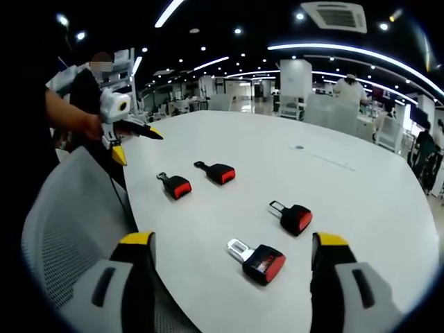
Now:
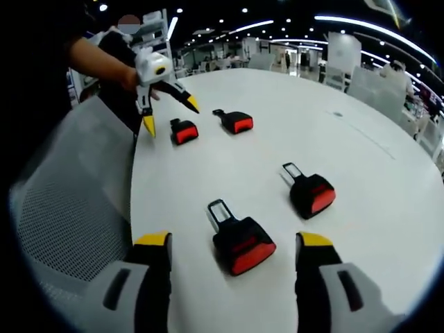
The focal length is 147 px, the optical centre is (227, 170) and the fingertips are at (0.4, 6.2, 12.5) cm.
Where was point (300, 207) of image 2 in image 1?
[290, 229]
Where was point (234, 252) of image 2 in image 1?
[260, 269]
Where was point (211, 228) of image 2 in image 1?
[234, 260]
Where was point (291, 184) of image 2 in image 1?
[280, 216]
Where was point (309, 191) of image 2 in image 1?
[294, 217]
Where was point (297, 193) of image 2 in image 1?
[286, 220]
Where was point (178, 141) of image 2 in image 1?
[176, 196]
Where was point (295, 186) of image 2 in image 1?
[283, 217]
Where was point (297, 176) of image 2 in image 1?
[282, 209]
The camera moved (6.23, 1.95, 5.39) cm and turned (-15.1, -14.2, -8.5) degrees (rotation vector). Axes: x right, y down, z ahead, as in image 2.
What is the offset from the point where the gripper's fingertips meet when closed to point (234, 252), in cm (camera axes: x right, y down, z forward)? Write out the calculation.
In image 1: (260, 269)
Lens distortion: too large to triangulate
Depth by eye ≈ 11.0 cm
Right of the camera ≈ 0.6 cm
Down from the camera ≈ 6.9 cm
From the fingertips = (right, down, depth) - fingertips = (0.6, 6.9, 11.0) - (0.4, 6.2, 12.5) = (0.2, 0.7, -1.5) cm
Between the fingers? yes
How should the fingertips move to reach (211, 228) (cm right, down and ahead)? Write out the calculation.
In image 1: (234, 260)
Lens distortion: large, but it mostly cancels out here
Corrected for the turn = (234, 260) rotated by (15.1, 14.2, 8.5) degrees = (259, 218)
Disparity in x = 259 - 211 = 48 px
Pixels from centre = 259 - 227 = 32 px
Depth = (focal length × move right - pixels from centre × move ahead) / disparity = (147 × 6.23 - 32 × 5.39) / 48 = (915.81 - 172.48) / 48 = 743.33 / 48 = 15.5 cm
Right of the camera ≈ -1.8 cm
Down from the camera ≈ 6.5 cm
From the fingertips = (right, down, depth) - fingertips = (-1.8, 6.5, 15.5) - (0.4, 6.2, 12.5) = (-2.2, 0.3, 3.0) cm
Between the fingers? no
